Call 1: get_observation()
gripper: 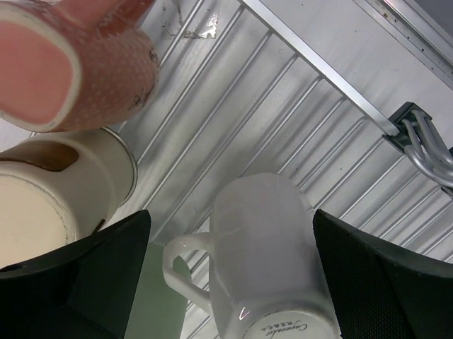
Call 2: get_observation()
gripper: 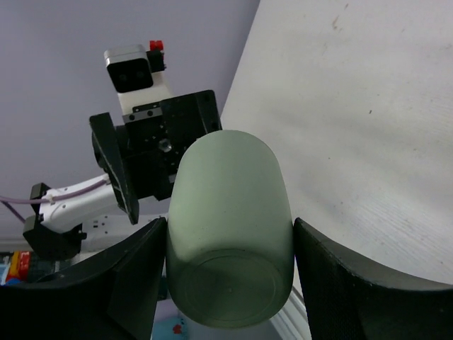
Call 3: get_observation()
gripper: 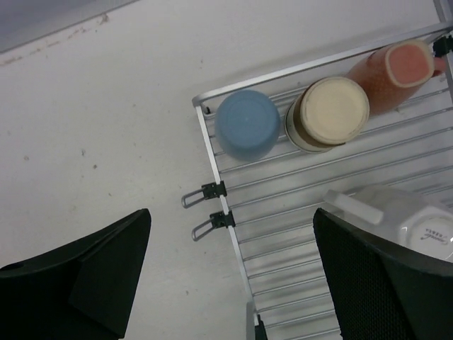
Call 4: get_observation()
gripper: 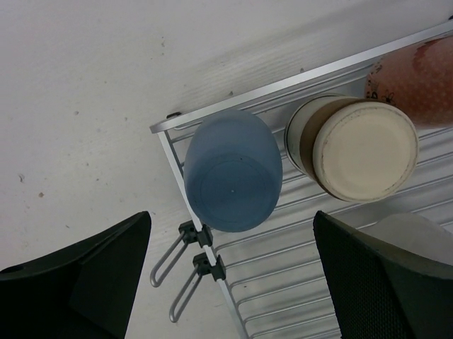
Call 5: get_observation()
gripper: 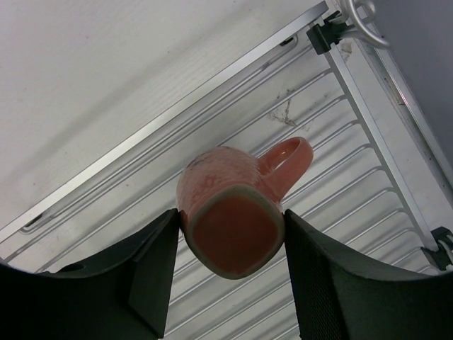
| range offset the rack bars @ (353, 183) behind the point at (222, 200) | 0.17 m |
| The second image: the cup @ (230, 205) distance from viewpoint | 0.12 m |
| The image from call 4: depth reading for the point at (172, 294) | 0.36 m |
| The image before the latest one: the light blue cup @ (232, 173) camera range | 0.15 m |
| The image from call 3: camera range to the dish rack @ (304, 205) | 0.40 m |
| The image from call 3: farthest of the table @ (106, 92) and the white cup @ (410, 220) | the table |
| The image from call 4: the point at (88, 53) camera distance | 0.28 m |
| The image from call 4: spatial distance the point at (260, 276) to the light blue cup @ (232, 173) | 0.23 m |
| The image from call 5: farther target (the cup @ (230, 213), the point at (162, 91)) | the point at (162, 91) |
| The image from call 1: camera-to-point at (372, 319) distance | 0.09 m |
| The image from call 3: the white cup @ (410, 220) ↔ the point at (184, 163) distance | 0.29 m |
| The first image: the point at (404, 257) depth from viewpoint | 0.08 m |
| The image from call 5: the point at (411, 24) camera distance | 0.27 m |
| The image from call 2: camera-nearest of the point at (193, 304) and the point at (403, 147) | the point at (193, 304) |
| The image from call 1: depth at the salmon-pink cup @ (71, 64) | 0.11 m |
